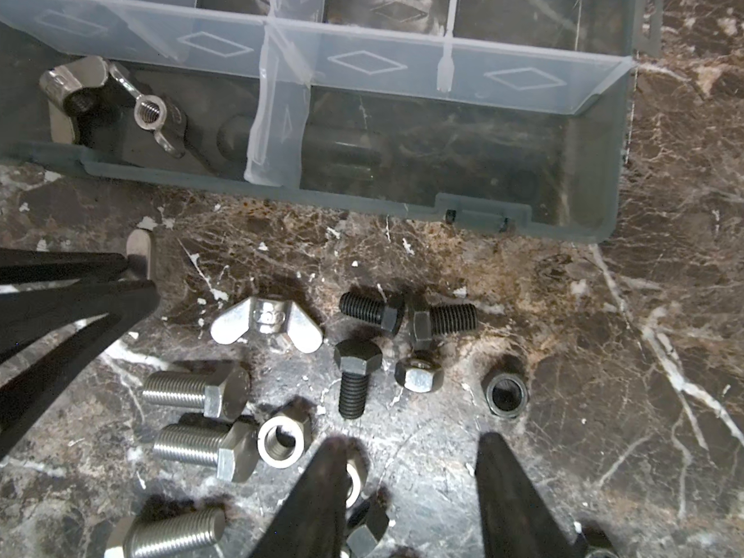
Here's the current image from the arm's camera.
- Lateral shift needed to align the end effector with the black bolt at <359, 307>? Round it.
- 3 cm to the left
- If you want to line up with the marble, is it a left or a right move?
- right
- What's the remaining forward stroke to the marble? Round it.
- 9 cm
- How far away along the pointing direction is the black bolt at <359, 307> from the gripper fingertips? Round it.
- 10 cm
